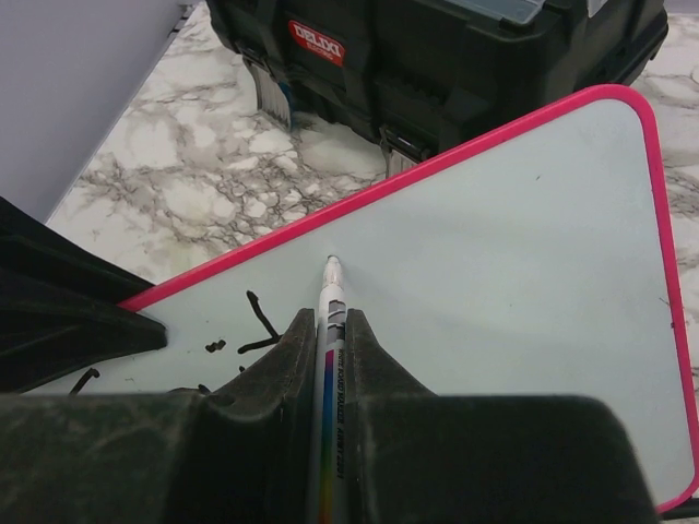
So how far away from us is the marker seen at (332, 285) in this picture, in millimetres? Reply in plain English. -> Measured from the camera, the marker seen at (332, 285) is 165 mm away.
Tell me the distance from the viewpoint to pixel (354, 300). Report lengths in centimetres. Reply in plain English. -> The distance between the lens and pixel (354, 300) is 19.9 cm.
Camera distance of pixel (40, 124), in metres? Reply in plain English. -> Measured from the camera, pixel (40, 124) is 0.578 m away.
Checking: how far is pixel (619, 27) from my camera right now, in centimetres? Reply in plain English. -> The depth of pixel (619, 27) is 28.2 cm.
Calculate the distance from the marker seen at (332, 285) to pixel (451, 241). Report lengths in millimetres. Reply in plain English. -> Measured point to point, the marker seen at (332, 285) and pixel (451, 241) are 63 mm apart.
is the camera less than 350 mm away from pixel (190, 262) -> no
